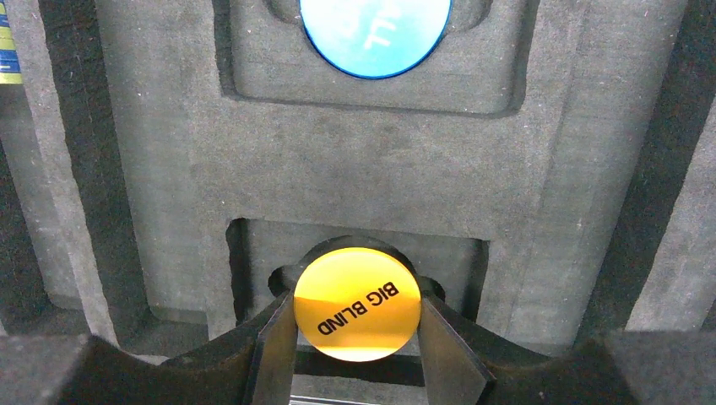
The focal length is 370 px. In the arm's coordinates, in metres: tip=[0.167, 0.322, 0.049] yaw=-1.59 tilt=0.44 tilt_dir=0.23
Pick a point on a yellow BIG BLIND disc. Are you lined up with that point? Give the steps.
Yellow BIG BLIND disc: pixel (356, 305)
Going straight down, the gripper lands at: (358, 297)
Gap right in the picture ≈ 0.002 m
Gap up in the picture ≈ 0.009 m (measured parallel to the ground, though from here the point appears below the landing spot)
Picture right, in the arm's axes = (cos(yaw), sin(yaw)) = (cos(-1.59), sin(-1.59)) = (-0.019, -1.000)
Picture up, in the arm's axes = (-sin(yaw), cos(yaw)) = (1.000, -0.019)
Move = gap right × picture right + gap up × picture up = 0.002 × (-0.019, -1.000) + 0.009 × (1.000, -0.019) = (0.009, -0.002) m
Goal = tip + move = (0.167, 0.322) + (0.009, -0.002) = (0.176, 0.320) m
Distance to move = √(0.009² + (-0.002)²) = 0.009 m
Lined up (within 0.02 m)? 0.009 < 0.02, so yes
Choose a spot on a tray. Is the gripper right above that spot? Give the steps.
Tray: pixel (338, 161)
Going straight down, the gripper lands at: (358, 297)
Gap right in the picture ≈ -0.005 m
Gap up in the picture ≈ 0.057 m
Picture right, in the arm's axes = (cos(yaw), sin(yaw)) = (cos(-1.59), sin(-1.59)) = (-0.019, -1.000)
Picture up, in the arm's axes = (-sin(yaw), cos(yaw)) = (1.000, -0.019)
Move = gap right × picture right + gap up × picture up = -0.005 × (-0.019, -1.000) + 0.057 × (1.000, -0.019) = (0.057, 0.004) m
Goal = tip + move = (0.167, 0.322) + (0.057, 0.004) = (0.224, 0.326) m
Distance to move = √(0.057² + 0.004²) = 0.057 m
Lined up (within 0.02 m)? 0.057 ≥ 0.02, so no
